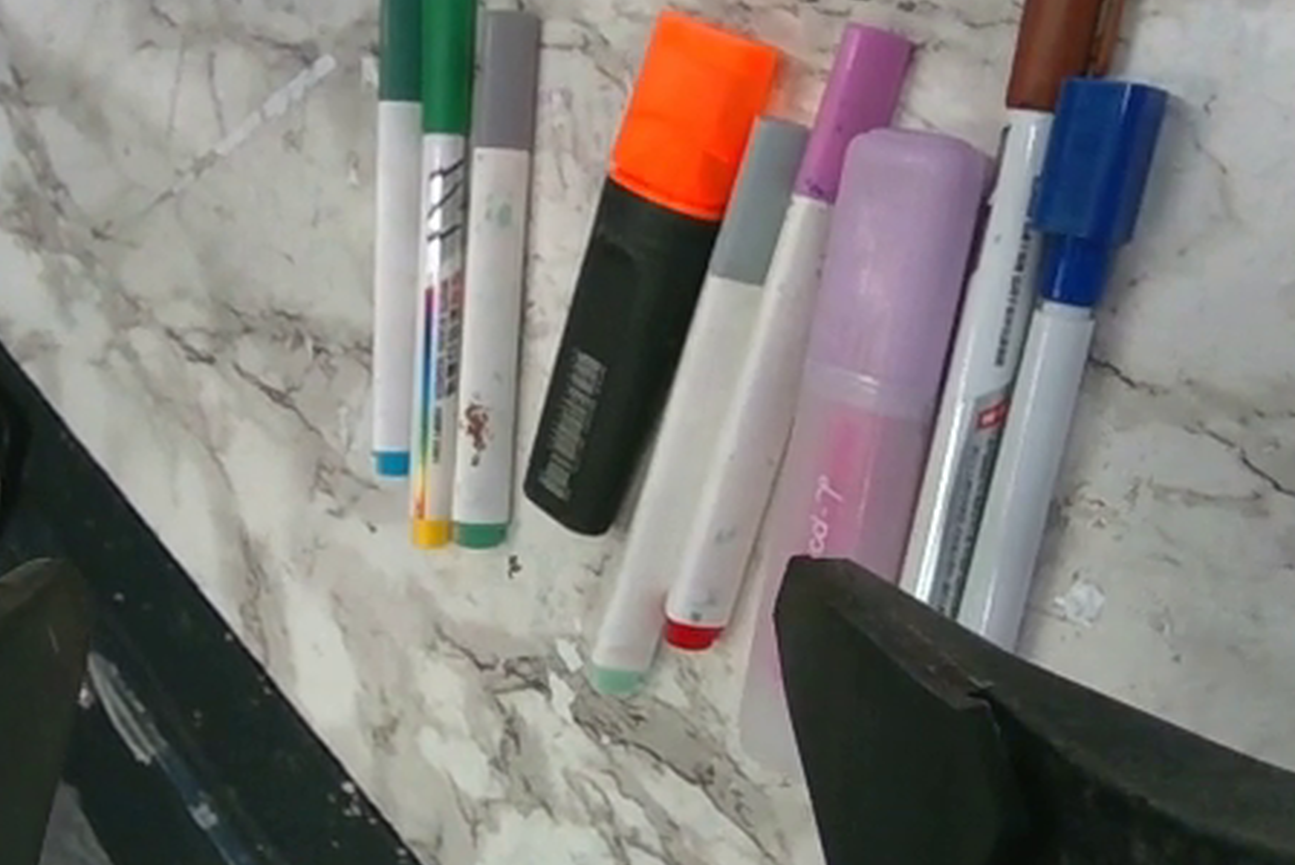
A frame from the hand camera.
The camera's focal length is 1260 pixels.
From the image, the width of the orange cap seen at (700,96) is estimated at 2.4cm.
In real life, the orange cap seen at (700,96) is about 3.3cm long.
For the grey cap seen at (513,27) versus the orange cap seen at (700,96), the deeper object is the grey cap.
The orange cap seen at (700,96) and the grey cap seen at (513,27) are 6.0cm apart.
